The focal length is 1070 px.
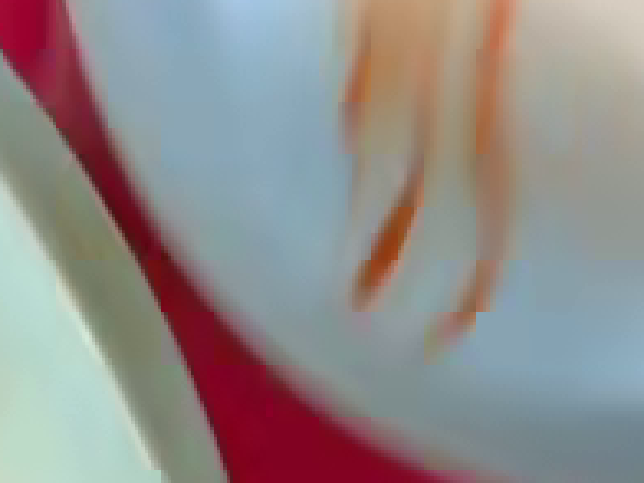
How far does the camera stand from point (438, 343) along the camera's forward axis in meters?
0.166

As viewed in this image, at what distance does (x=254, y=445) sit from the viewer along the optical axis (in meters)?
0.171

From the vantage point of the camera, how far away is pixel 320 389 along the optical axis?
16.9 cm

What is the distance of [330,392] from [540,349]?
3.3 cm

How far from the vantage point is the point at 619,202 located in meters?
0.161

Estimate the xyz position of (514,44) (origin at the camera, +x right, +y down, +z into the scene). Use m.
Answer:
(0.029, -0.029, 0.164)

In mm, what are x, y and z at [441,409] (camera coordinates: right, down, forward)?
(18, 26, 166)

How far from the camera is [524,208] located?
164mm

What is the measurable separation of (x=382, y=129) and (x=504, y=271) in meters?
0.029

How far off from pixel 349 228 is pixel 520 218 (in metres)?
0.026

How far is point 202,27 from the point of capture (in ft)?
0.570

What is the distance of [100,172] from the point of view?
178 mm

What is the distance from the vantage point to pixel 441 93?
167 millimetres

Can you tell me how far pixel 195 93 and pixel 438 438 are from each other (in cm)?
6.7

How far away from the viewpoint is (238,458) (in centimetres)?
17.2

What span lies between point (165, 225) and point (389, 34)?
0.153 feet

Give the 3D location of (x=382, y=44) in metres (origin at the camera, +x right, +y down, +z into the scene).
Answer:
(0.009, -0.030, 0.168)

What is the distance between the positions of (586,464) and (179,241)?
0.073 m
